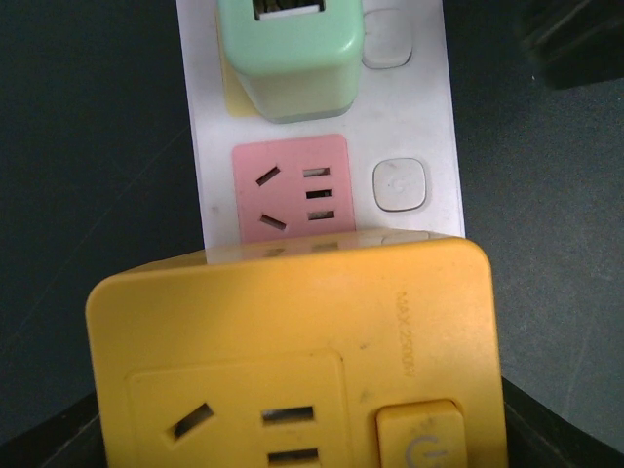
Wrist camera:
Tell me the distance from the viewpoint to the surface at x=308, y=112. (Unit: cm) 10.0 centimetres.
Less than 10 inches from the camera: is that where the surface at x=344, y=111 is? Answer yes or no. Yes.
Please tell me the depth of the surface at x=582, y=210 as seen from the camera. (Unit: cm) 14.0 centimetres.
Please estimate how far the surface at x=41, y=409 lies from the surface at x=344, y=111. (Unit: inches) 6.4 inches.
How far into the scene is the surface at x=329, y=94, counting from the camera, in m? 0.086 metres.
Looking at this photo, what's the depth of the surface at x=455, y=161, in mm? 113 millimetres.
